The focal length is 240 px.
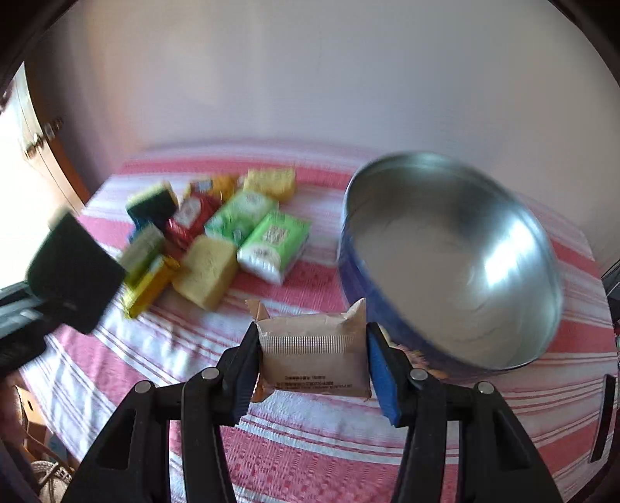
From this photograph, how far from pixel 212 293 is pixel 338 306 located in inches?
4.61

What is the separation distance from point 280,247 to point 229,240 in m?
0.05

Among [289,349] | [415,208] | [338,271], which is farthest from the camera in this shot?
[415,208]

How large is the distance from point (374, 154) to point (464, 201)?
171 mm

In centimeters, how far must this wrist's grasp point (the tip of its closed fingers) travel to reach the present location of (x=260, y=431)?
10.2

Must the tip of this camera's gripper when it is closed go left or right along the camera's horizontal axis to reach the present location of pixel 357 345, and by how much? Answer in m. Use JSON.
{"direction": "right", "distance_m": 0.022}

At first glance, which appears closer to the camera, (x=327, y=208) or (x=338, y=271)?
(x=338, y=271)

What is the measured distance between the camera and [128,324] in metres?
0.20

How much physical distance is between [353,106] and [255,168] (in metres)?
0.20

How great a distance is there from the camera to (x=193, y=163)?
1.208 ft

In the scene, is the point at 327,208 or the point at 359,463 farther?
the point at 327,208

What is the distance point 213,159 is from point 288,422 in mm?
408

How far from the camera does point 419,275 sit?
23.2 centimetres

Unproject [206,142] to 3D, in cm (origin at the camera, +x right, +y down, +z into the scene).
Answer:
(-20.6, -25.9, 41.4)

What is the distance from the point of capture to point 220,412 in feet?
0.20

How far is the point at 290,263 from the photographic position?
0.23 m

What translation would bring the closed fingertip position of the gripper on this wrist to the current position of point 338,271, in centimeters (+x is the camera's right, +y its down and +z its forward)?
(3.0, -3.3, 10.2)

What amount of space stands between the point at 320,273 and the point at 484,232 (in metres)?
0.24

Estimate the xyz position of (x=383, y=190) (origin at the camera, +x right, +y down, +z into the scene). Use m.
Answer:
(0.093, -0.093, 0.265)

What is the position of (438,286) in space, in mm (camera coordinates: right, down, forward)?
(140, 20, 224)

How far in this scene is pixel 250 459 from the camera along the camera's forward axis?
0.14 meters

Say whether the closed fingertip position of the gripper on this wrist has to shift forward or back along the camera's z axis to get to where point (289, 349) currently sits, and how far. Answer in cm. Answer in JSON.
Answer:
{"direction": "back", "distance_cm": 2.6}

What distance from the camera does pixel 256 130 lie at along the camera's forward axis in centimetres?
41.6

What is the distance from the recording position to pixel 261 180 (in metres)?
0.29

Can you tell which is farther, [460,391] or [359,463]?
[359,463]

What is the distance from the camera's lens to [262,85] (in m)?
0.33

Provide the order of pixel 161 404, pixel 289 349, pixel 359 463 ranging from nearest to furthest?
pixel 161 404 → pixel 289 349 → pixel 359 463
